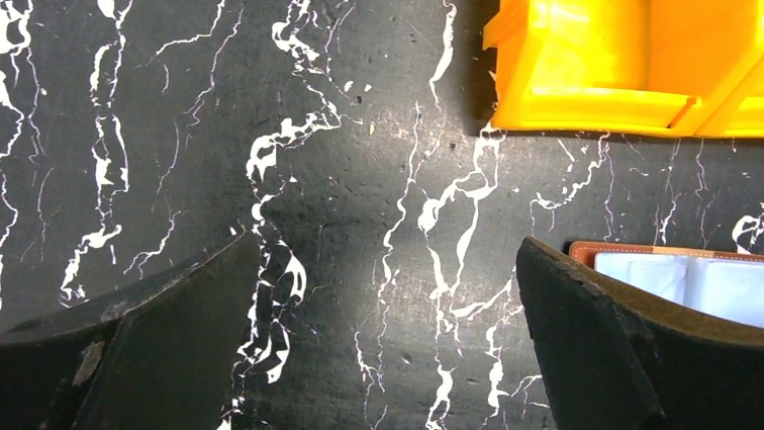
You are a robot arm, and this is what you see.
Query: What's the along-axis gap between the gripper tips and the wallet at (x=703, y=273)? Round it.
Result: 5 centimetres or so.
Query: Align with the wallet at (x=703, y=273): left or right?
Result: Hmm, right.
